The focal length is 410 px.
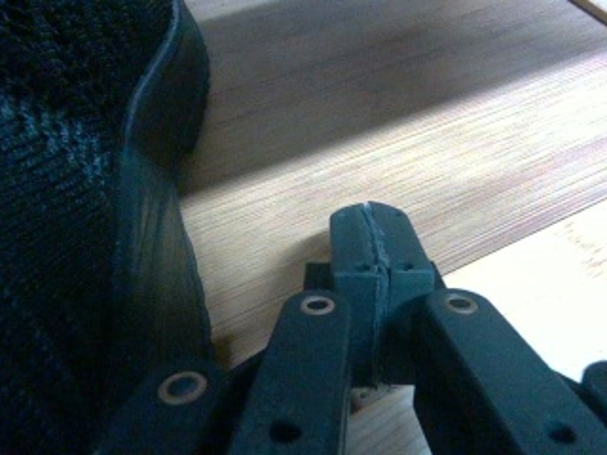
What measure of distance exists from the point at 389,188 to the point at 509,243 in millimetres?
39

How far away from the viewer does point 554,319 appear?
10.3cm

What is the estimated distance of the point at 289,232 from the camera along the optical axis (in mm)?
123

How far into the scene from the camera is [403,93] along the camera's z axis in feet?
0.496

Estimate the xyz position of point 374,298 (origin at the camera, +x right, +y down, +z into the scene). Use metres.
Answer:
(0.013, 0.013, 0.074)

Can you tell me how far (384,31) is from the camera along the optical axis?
17.2 cm

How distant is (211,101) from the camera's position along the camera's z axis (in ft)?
0.513

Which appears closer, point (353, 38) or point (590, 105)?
point (590, 105)

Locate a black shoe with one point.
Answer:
(40,217)

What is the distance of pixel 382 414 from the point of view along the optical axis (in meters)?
0.095

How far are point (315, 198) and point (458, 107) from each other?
0.064 m

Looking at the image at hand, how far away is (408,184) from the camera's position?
5.06 inches

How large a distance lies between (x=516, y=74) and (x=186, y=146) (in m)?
0.124

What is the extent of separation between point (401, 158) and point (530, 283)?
0.180 feet

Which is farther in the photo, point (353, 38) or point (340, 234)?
point (353, 38)

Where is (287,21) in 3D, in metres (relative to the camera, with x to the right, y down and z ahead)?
(-0.007, -0.090, 0.181)

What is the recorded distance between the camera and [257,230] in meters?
0.124

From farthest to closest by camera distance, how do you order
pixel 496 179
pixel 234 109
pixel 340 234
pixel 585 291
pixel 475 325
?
pixel 234 109, pixel 496 179, pixel 585 291, pixel 340 234, pixel 475 325
